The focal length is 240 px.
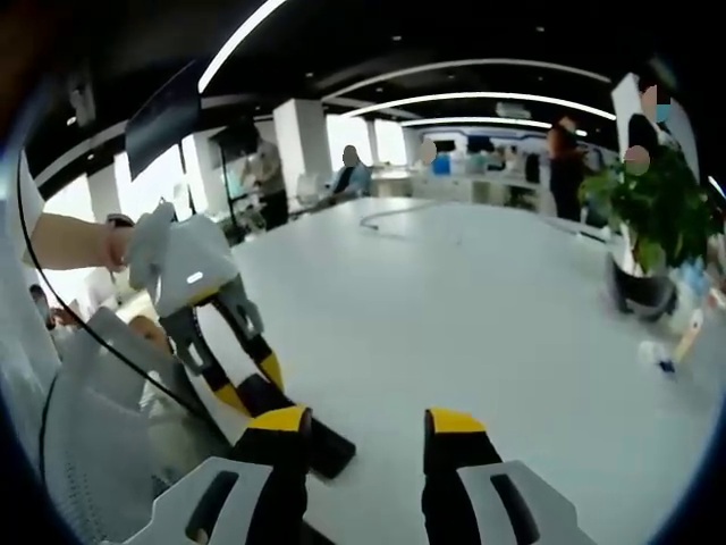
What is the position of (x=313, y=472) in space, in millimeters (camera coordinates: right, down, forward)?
(-43, 152, 159)

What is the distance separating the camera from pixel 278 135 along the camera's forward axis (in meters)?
3.148

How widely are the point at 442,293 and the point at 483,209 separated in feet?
2.354

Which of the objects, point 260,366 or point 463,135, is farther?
point 463,135

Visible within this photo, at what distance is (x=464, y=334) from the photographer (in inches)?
11.30

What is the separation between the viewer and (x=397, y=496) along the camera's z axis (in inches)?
5.32

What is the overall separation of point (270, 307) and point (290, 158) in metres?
3.714

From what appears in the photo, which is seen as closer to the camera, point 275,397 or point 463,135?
point 275,397

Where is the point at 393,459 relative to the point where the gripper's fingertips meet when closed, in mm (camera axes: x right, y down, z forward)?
(12, 83, 38)

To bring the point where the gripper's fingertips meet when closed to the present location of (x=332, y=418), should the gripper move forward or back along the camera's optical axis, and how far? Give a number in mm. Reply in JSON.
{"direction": "forward", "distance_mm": 81}

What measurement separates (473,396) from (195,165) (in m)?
3.833

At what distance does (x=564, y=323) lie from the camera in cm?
26.3

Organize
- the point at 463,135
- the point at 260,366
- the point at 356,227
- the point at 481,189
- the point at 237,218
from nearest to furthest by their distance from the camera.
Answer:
the point at 260,366
the point at 356,227
the point at 237,218
the point at 481,189
the point at 463,135

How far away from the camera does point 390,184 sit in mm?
3004

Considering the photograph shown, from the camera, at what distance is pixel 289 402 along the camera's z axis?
8.54 inches

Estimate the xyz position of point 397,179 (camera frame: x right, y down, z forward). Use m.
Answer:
(0.427, -1.474, 2.858)

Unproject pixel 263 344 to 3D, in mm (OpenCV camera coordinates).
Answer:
(-100, 50, 219)

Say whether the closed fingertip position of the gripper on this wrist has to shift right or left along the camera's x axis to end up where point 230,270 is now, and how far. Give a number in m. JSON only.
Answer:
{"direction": "left", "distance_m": 0.104}

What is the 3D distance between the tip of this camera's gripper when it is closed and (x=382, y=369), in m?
0.133

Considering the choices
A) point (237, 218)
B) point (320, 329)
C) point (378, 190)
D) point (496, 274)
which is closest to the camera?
point (320, 329)

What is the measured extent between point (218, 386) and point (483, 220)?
2.739 feet

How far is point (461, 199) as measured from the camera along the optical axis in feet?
7.679

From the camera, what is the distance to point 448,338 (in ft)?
0.935

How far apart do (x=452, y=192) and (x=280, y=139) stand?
2829 millimetres

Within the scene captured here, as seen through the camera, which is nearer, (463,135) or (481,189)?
(481,189)

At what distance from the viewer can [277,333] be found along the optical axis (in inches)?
13.15

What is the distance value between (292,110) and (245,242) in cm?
332.7
